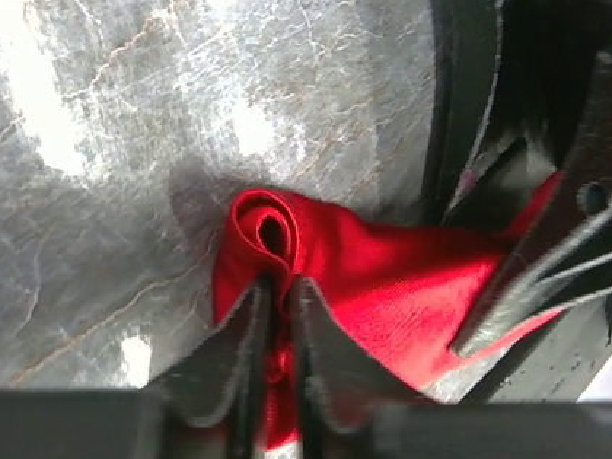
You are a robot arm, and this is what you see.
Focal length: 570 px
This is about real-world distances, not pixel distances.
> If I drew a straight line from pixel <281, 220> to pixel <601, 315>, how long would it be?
0.37 metres
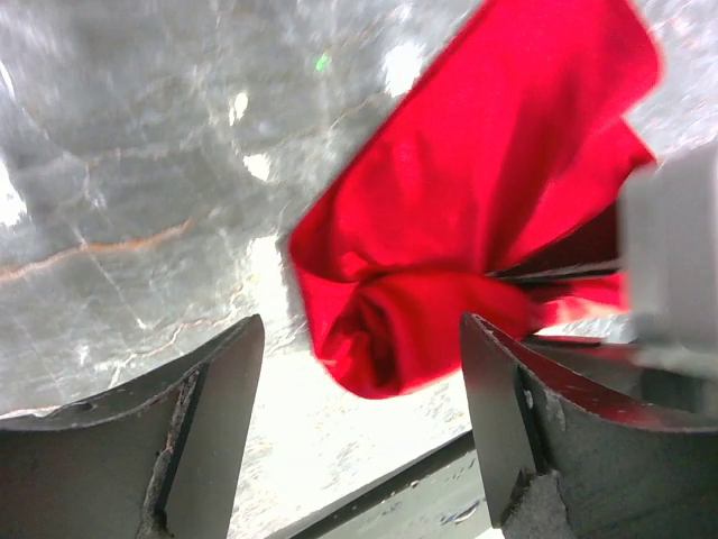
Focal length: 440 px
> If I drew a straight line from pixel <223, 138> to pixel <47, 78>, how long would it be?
0.05 metres
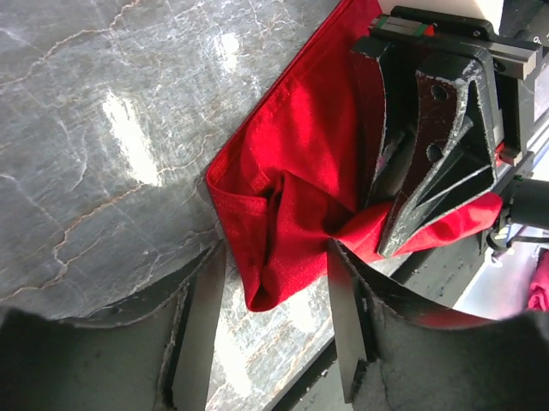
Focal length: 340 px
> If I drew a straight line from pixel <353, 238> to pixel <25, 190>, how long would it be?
0.15 metres
